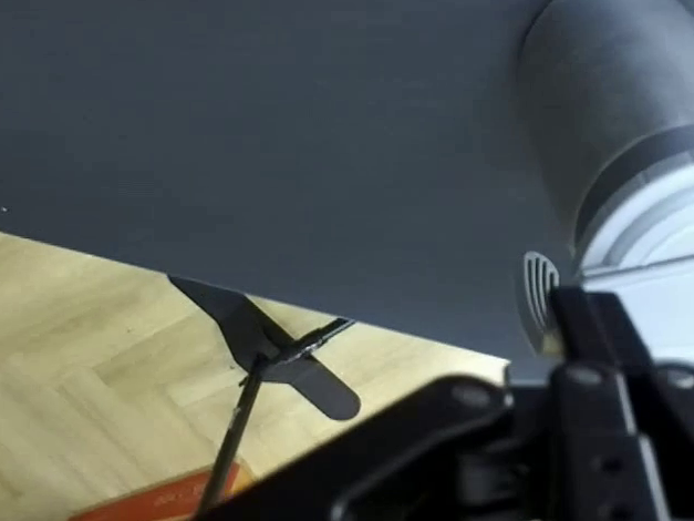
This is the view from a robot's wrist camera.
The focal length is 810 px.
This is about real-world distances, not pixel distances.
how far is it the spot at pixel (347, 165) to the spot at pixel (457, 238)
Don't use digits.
Eight centimetres.

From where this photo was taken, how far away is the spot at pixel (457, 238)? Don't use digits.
Forty-nine centimetres.

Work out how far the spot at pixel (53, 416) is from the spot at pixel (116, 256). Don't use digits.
One hundred nineteen centimetres.

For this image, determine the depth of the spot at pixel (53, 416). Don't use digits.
One hundred sixty-two centimetres.

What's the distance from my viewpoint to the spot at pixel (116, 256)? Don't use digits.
Fifty-three centimetres.

